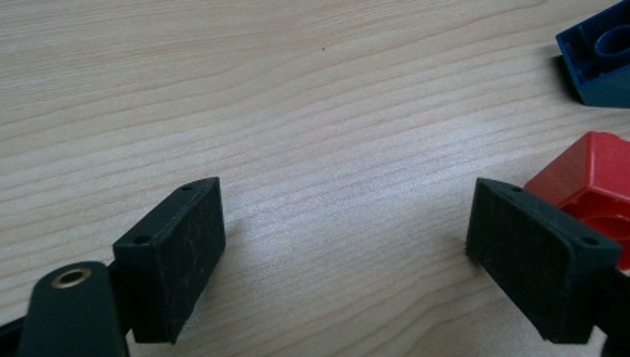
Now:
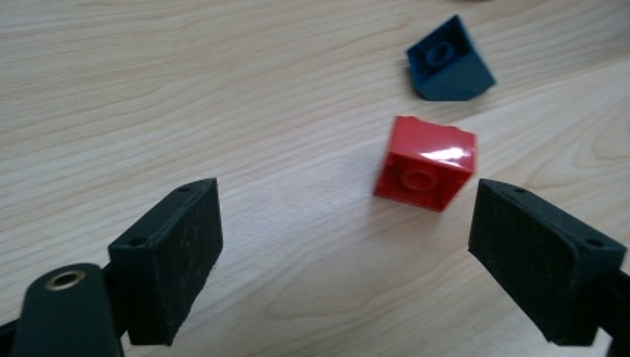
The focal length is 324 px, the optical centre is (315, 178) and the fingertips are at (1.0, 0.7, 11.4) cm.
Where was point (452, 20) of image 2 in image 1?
out of view
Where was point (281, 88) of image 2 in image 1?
[388, 75]
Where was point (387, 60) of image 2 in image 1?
[523, 46]
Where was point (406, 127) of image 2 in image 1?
[607, 150]
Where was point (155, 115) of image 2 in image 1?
[233, 99]
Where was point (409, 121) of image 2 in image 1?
[610, 141]
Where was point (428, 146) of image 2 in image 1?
out of view
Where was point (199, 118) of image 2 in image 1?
[287, 106]
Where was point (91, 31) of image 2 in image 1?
out of view
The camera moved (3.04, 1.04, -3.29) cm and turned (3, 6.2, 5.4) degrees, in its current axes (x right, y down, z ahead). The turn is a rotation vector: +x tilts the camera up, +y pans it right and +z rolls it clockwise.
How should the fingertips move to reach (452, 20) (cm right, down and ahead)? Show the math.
Match in image 1: out of view, so can't triangulate
Estimated depth ≈ 16.7 cm
Right of the camera ≈ 7.1 cm
Down from the camera ≈ -8.3 cm
Offset = (right, down, depth) - fingertips = (7.1, -8.3, 16.7) - (1.0, 0.7, 11.4) = (6.1, -9.0, 5.3) cm
If I closed now, would that point be between the fingertips? no
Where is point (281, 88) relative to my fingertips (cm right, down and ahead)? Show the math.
Match in image 1: (388, 75)
Lens distortion: small
Without the rotation = (388, 75) rotated by (-3, -6.2, -5.4) degrees = (342, 90)
Shift in x = 342 - 281 = 61 px
Pixels from centre = 342 - 315 = 27 px
Depth = (focal length · move right - pixels from centre · move ahead) / shift = (324 · 3.04 - 27 · (-3.29)) / 61 = (984.96 - (-88.83)) / 61 = 1073.79 / 61 = 17.6 cm
Right of the camera = (x - centre x) · depth / focal length = (281 - 315) · 17.6 / 324 = -1.8 cm
Down from the camera = (y - centre y) · depth / focal length = (88 - 178) · 17.6 / 324 = -4.9 cm
Offset = (right, down, depth) - fingertips = (-1.8, -4.9, 17.6) - (1.0, 0.7, 11.4) = (-2.8, -5.6, 6.2) cm
If I closed now, would that point be between the fingertips? no
